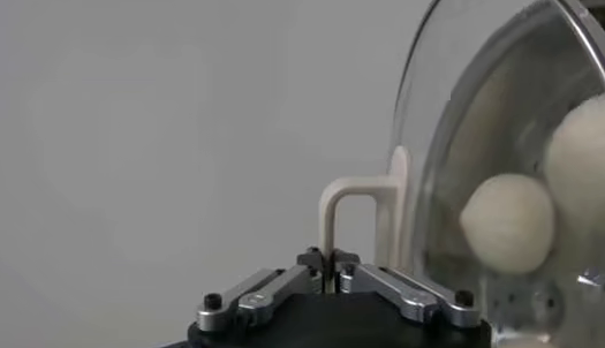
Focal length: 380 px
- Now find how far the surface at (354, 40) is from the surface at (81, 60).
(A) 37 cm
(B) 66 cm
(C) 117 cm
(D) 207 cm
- (A)
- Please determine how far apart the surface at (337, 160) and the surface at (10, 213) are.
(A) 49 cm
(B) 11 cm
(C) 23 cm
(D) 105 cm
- (A)
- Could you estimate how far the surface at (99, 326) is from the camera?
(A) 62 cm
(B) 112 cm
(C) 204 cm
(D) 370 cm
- (A)
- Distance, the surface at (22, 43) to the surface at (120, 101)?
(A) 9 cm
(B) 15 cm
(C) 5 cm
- (B)
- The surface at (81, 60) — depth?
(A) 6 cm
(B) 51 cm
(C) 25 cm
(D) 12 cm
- (B)
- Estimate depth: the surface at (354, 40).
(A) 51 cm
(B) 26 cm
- (A)
